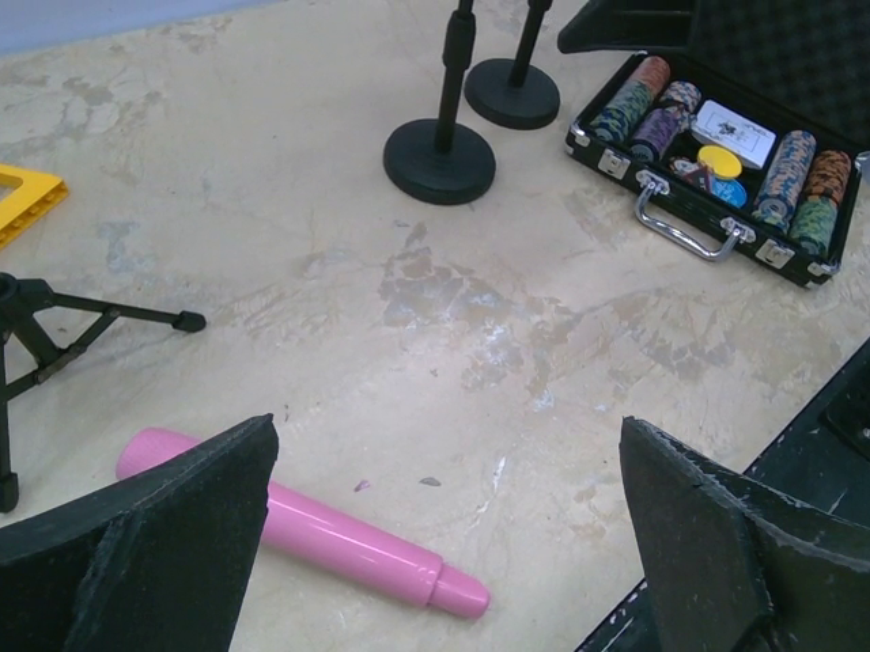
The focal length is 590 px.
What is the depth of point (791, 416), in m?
0.502
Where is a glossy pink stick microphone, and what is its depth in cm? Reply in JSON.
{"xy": [307, 529], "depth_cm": 34.4}
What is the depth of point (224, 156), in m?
0.530
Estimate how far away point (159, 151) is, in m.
0.519
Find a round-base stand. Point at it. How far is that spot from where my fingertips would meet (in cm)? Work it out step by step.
Where the fingertips would meet: at (447, 427), depth ≈ 14.8 cm
Round-base stand: at (443, 179), depth ≈ 54.9 cm
Ahead = object depth − fingertip depth = 54.9 − 14.8 = 40.1 cm
Right of the fingertips ≈ -2.5 cm
Down from the fingertips ≈ -16.6 cm
Total distance = √(ahead² + right² + down²) = √(40.1² + (-2.5)² + (-16.6)²) = 43.5 cm
